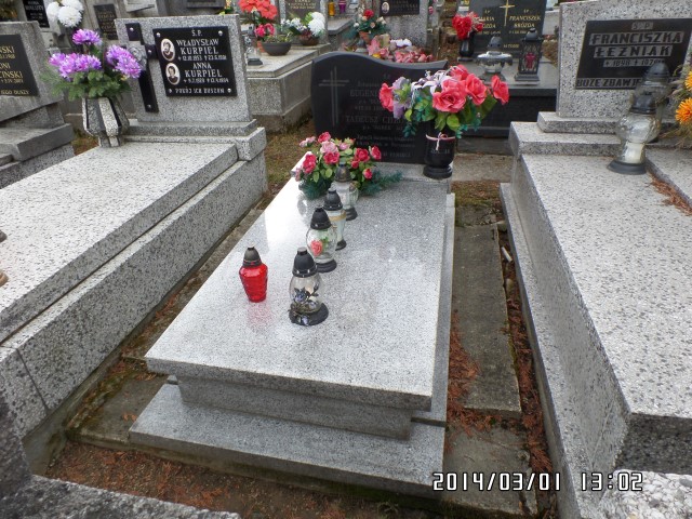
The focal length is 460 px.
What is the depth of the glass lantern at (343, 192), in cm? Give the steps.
Opposite edges: (336, 167), (356, 218)
True size ≈ 25.6 cm
Apparent size = sqrt((356 - 336)^2 + (218 - 167)^2) = 55 px
Depth = focal length * true size / apparent size = 460 * 25.6 / 55 = 214.1 cm
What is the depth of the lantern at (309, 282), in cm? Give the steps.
Opposite edges: (304, 248), (304, 326)
True size ≈ 26.5 cm
Apparent size = 326 - 248 = 78 px
Depth = focal length * true size / apparent size = 460 * 26.5 / 78 = 156.3 cm
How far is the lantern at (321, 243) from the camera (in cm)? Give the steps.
Opposite edges: (320, 206), (321, 273)
True size ≈ 26.1 cm
Apparent size = sqrt((321 - 320)^2 + (273 - 206)^2) = 67 px
Depth = focal length * true size / apparent size = 460 * 26.1 / 67 = 179.2 cm
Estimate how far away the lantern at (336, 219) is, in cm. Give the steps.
Opposite edges: (328, 189), (345, 246)
True size ≈ 25.0 cm
Apparent size = sqrt((345 - 328)^2 + (246 - 189)^2) = 59 px
Depth = focal length * true size / apparent size = 460 * 25.0 / 59 = 194.9 cm
